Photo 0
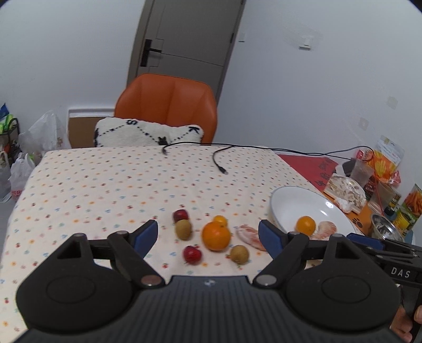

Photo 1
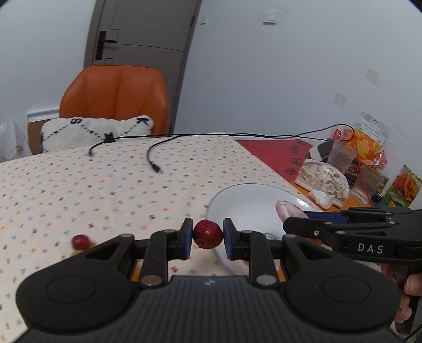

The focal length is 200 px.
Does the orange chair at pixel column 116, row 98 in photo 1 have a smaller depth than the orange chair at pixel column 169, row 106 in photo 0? Yes.
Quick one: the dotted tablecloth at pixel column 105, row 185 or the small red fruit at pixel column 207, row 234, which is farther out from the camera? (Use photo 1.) The dotted tablecloth.
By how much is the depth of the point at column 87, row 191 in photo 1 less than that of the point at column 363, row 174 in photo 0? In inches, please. 9.3 inches.
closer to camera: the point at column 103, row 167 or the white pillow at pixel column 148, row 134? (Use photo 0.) The point at column 103, row 167.
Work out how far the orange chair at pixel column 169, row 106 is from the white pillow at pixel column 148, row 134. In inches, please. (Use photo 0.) Approximately 8.1 inches.
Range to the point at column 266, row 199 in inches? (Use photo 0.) Approximately 16.2 inches.
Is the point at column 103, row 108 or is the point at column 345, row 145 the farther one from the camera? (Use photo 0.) The point at column 103, row 108.
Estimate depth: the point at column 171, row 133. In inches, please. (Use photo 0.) Approximately 32.4 inches.
